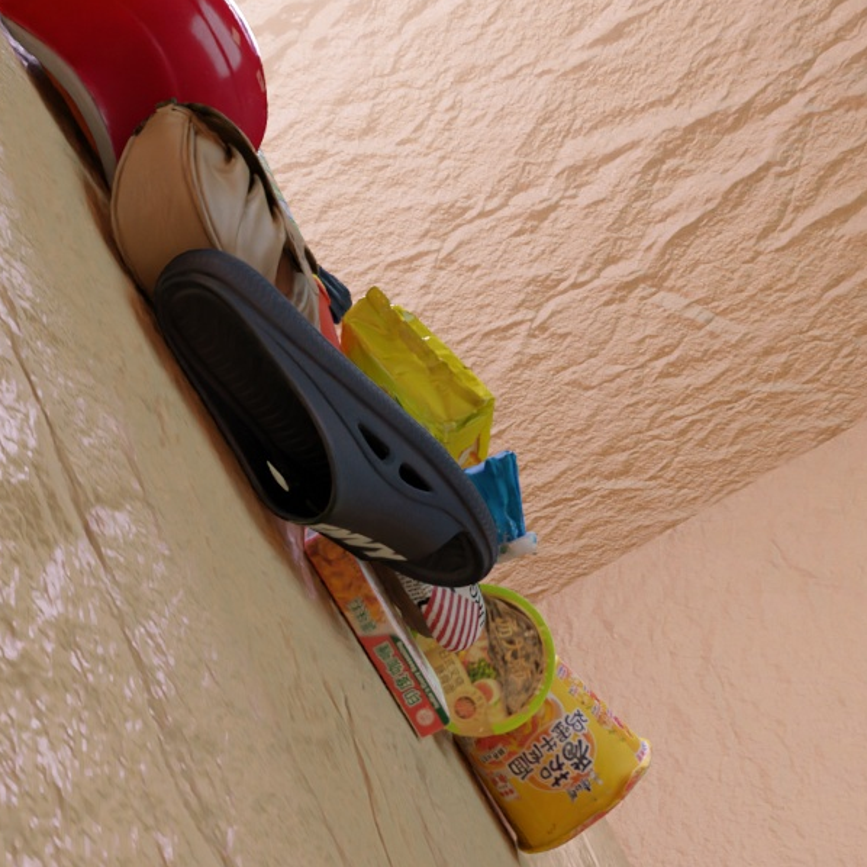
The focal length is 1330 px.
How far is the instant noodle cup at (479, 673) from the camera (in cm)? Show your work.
Edges: (481, 584), (529, 719)
True span across the view ≈ 11.1 cm
Apparent span = sqrt((529 - 481)^2 + (719 - 584)^2) = 143 px
Depth = focal length * true span / apparent span = 1330 * 11.1 / 143 = 103.2 cm
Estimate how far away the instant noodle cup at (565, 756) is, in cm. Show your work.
Edges: (518, 847), (649, 743)
True span across the view ≈ 13.6 cm
Apparent span = sqrt((649 - 518)^2 + (847 - 743)^2) = 167 px
Depth = focal length * true span / apparent span = 1330 * 13.6 / 167 = 108.3 cm
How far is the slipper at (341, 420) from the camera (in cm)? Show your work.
Edges: (157, 277), (479, 582)
True span across the view ≈ 26.2 cm
Apparent span = sqrt((479 - 157)^2 + (582 - 277)^2) = 444 px
Depth = focal length * true span / apparent span = 1330 * 26.2 / 444 = 78.5 cm
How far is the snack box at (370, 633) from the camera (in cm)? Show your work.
Edges: (318, 535), (440, 732)
True span across the view ≈ 15.7 cm
Apparent span = sqrt((440 - 318)^2 + (732 - 535)^2) = 232 px
Depth = focal length * true span / apparent span = 1330 * 15.7 / 232 = 90.0 cm
